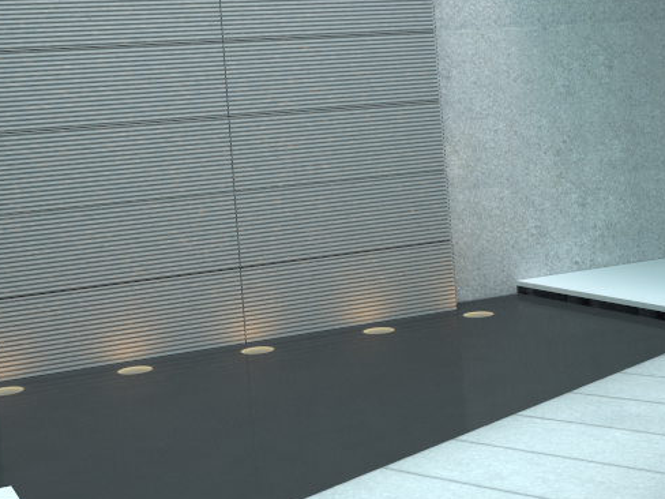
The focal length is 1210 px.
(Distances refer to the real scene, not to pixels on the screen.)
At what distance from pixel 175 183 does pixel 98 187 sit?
31 centimetres

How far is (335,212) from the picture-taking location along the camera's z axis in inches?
203

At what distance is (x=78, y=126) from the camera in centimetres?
469

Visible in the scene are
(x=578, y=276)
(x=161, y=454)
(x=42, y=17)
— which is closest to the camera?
(x=161, y=454)

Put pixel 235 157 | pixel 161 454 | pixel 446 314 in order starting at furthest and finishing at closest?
1. pixel 446 314
2. pixel 235 157
3. pixel 161 454

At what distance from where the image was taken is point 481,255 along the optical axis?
5672mm

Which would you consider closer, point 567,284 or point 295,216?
point 295,216

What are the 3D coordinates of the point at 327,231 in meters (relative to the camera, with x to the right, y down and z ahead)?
(-0.02, -0.08, 5.14)

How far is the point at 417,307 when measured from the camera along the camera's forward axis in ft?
17.5

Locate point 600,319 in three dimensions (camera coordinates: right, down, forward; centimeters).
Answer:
(108, 28, 492)

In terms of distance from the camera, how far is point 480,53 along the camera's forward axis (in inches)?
220

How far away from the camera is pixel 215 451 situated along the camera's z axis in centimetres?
344

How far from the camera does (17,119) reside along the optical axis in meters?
4.59

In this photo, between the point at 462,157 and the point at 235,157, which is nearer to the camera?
the point at 235,157

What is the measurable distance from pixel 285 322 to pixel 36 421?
1.37 m

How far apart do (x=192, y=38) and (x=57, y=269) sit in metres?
1.05

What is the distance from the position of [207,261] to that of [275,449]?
1.65 m

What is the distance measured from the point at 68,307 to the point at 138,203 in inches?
18.7

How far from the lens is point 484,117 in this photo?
563 cm

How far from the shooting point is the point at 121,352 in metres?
4.82

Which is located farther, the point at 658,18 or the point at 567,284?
the point at 658,18

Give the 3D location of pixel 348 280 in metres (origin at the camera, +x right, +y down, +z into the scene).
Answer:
(0.07, 0.13, 5.20)

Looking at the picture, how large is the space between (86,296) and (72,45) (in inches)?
38.4
